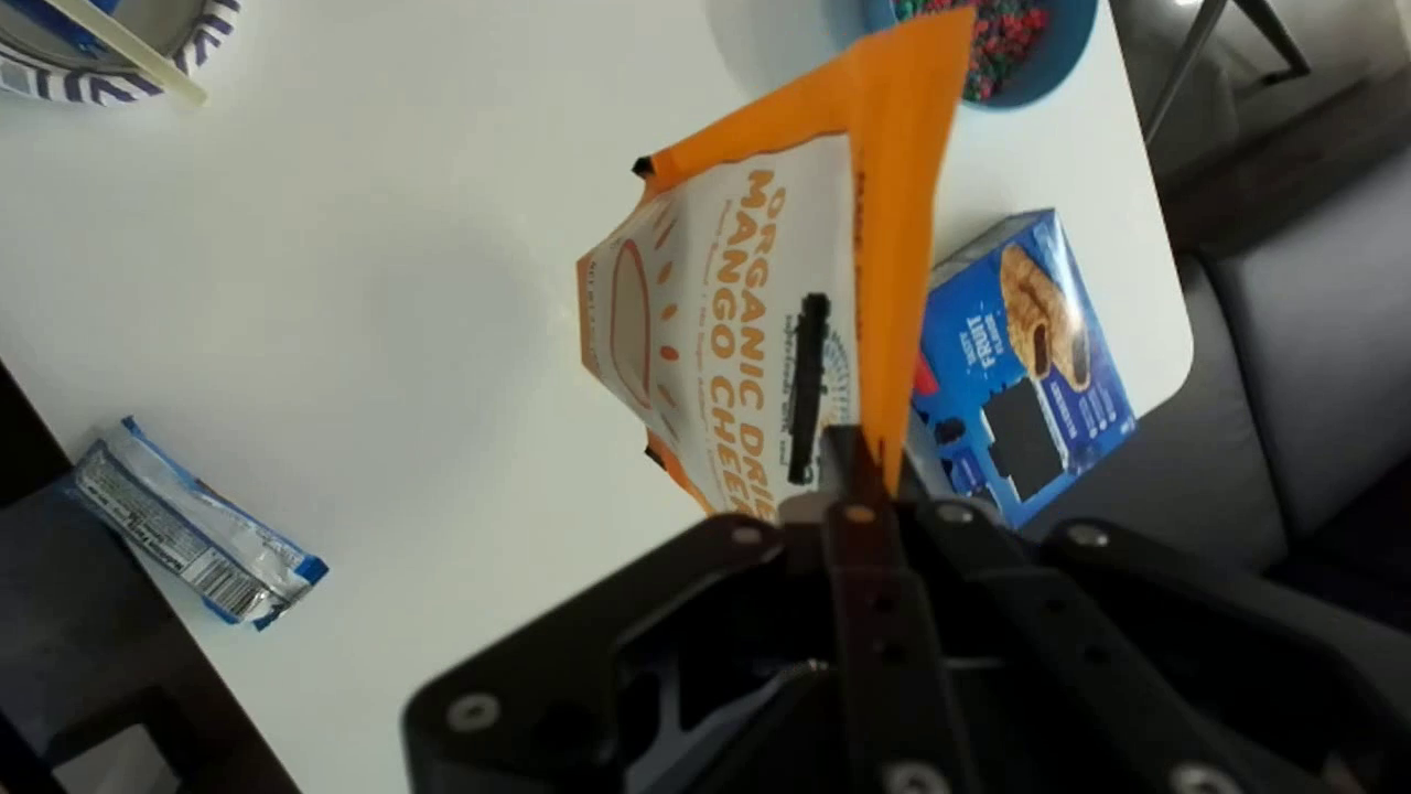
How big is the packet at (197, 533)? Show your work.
Real size ≈ 13.0 cm
Endpoints: (87, 451), (293, 605)
Size in the image = √((293 − 87)² + (605 − 451)²) = 257 px
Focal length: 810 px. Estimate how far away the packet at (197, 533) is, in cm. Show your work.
Distance = focal length × real size ÷ size in the image = 810 × 13.0 ÷ 257 = 41.0 cm
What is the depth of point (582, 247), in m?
0.516
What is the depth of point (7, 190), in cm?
40.0
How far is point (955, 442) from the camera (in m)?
0.579
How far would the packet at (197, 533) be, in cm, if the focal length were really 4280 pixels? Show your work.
Distance = focal length × real size ÷ size in the image = 4280 × 13.0 ÷ 257 = 216.5 cm
